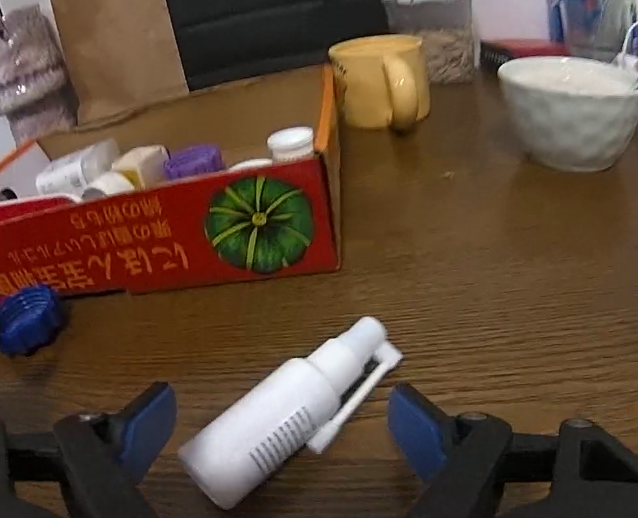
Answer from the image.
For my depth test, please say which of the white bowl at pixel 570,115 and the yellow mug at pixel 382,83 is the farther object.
The yellow mug

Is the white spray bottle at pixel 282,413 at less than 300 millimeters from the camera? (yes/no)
Yes

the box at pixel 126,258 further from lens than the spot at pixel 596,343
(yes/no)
Yes

